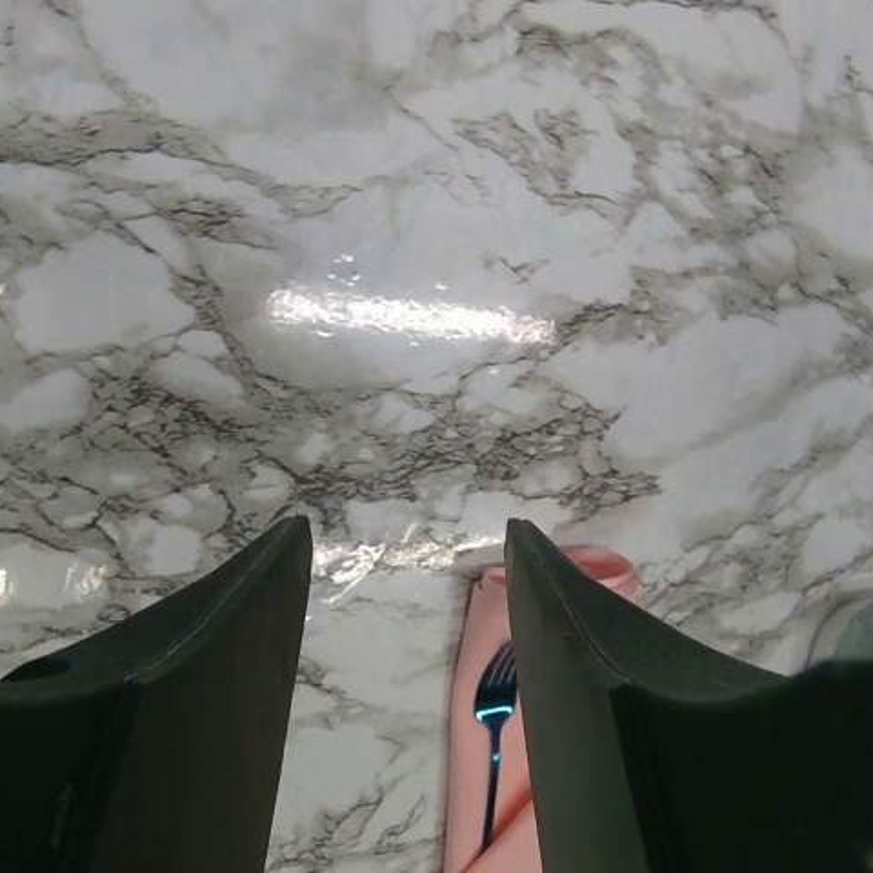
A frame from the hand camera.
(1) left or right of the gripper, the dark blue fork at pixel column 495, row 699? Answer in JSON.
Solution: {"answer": "right"}
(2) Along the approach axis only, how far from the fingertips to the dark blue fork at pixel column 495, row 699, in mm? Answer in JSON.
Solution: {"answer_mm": 49}
